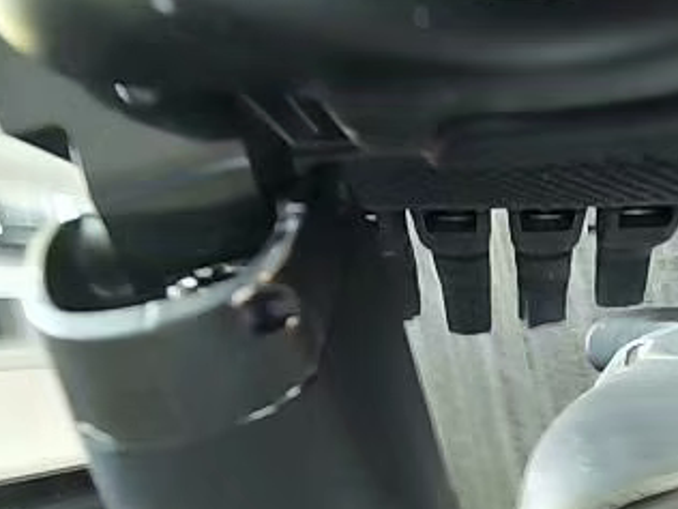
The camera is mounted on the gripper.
deeper object, the surface at (x=494, y=372) vs the surface at (x=661, y=71):
surface at (x=494, y=372)
the surface at (x=136, y=482) depth (centimetres):
6
the surface at (x=436, y=54) observed depth (centimetres):
5
closer one (the surface at (x=462, y=48), the surface at (x=430, y=183)):
surface at (x=462, y=48)
camera range to the surface at (x=290, y=368) (centimetres):
6
